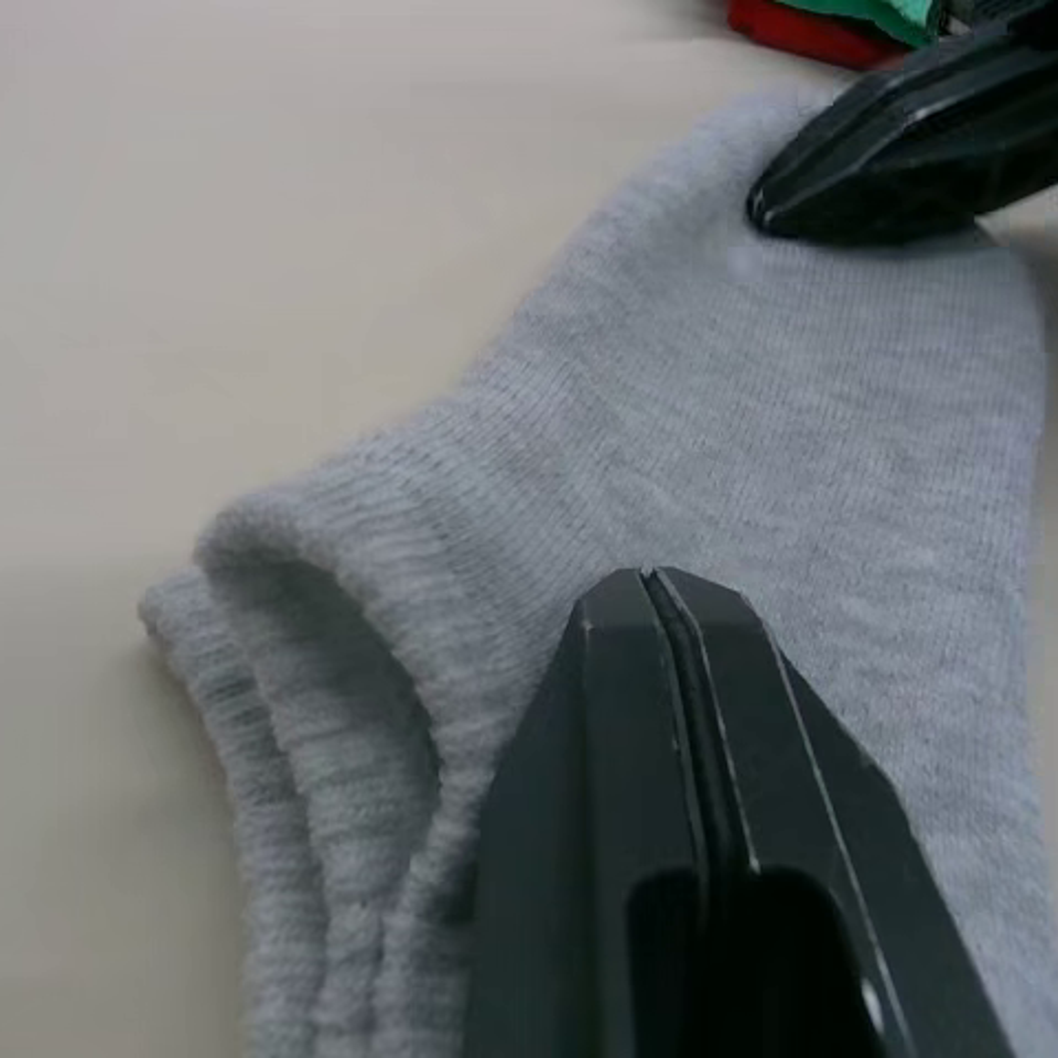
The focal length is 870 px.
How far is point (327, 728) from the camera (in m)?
0.080
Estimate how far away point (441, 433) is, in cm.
9.5
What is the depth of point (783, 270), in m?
0.153
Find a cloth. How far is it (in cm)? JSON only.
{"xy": [783, 419], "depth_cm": 12.7}
